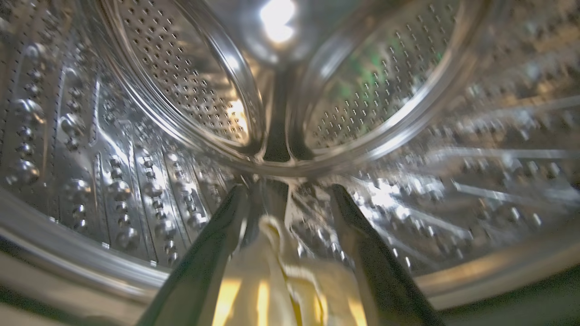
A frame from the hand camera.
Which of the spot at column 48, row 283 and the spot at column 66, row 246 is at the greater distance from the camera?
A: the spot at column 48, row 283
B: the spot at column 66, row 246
B
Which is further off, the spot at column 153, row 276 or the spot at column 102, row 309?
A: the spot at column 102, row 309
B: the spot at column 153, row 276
B
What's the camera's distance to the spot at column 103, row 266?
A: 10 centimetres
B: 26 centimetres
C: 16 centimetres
C
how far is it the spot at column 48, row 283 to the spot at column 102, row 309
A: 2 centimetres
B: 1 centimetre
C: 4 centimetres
C
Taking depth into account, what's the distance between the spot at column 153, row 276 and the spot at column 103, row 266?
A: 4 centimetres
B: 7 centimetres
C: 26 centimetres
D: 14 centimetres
A
